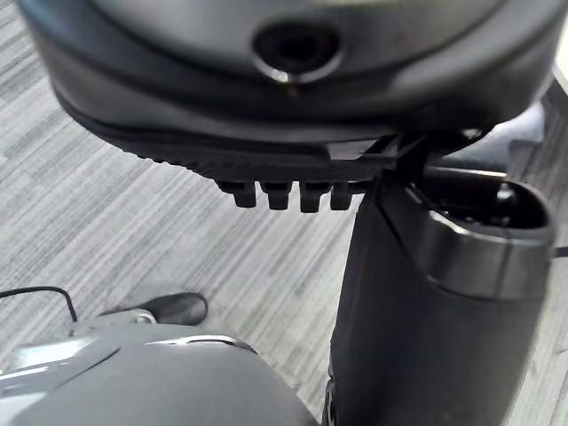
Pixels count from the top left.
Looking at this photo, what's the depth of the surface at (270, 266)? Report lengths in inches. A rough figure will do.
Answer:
22 in.
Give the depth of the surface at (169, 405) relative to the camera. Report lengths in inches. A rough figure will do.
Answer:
4 in.
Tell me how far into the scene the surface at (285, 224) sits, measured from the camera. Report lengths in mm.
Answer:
575 mm.
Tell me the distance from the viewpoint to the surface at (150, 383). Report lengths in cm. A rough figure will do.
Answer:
12 cm.
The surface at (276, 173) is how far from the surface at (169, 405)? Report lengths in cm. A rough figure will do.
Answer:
10 cm.
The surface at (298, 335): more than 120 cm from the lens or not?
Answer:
No.
